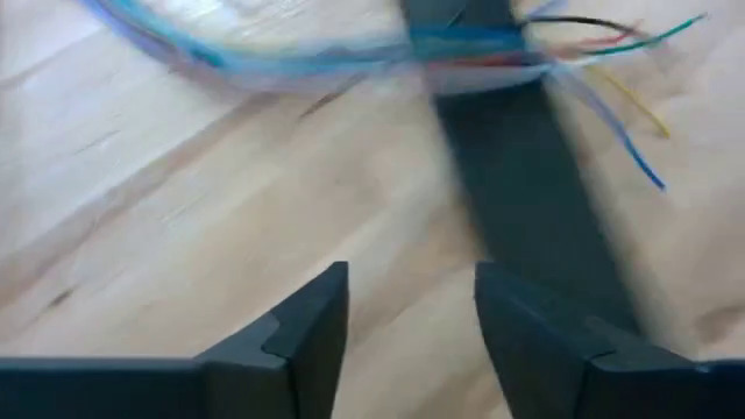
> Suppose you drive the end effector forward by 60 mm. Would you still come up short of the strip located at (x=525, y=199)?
yes
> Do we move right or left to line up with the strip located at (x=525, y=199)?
right
